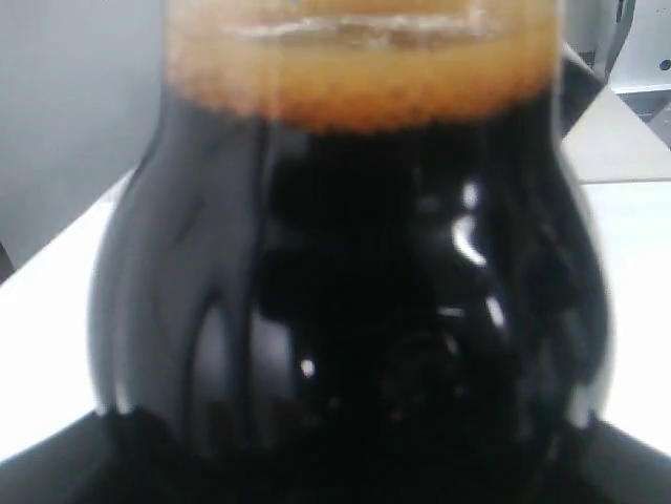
Compute the depth difference, pixel (637, 183) minus pixel (57, 354). Tell me briefly.
Close to 10.1 cm.
Looking at this photo, what's the depth of pixel (141, 32)? Tell me briefly.
115.5 cm, roughly.
Estimate the real-world distance between pixel (99, 122) and pixel (57, 354). Tell me briefly.
Estimated: 79.3 cm.
Please report the distance between the lens and pixel (630, 257). Tell me briefly.
Pixel (630, 257) sits about 43.4 cm away.
